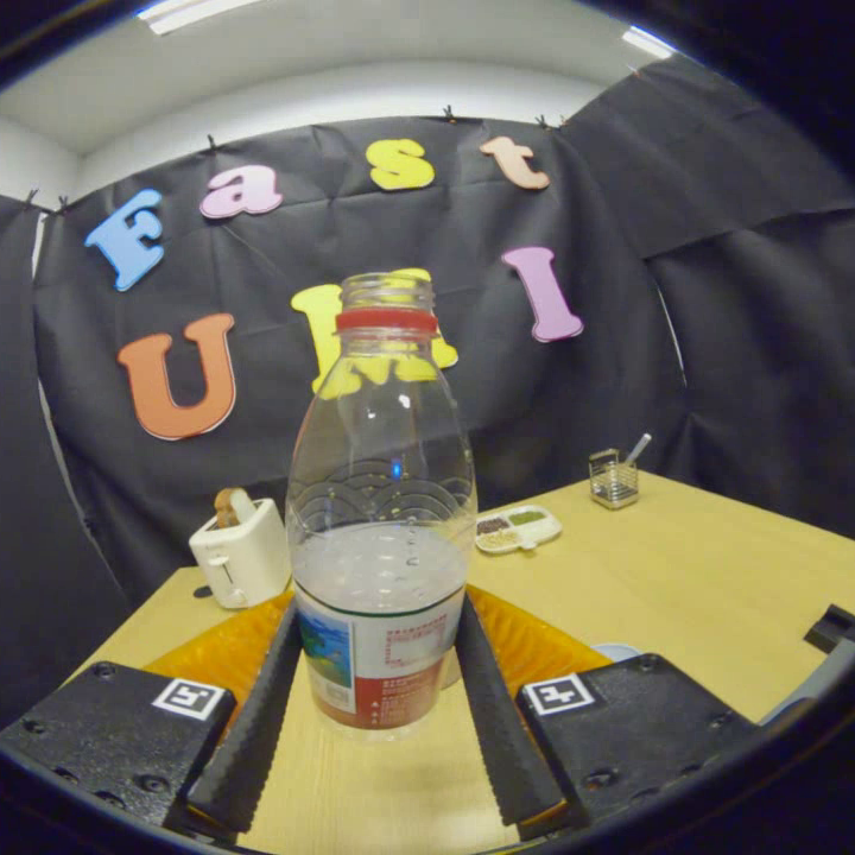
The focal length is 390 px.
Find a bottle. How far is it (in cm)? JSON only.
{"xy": [380, 514], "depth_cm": 10.3}
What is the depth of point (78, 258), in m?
0.779
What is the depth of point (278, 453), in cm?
85.4
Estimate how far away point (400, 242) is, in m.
0.871
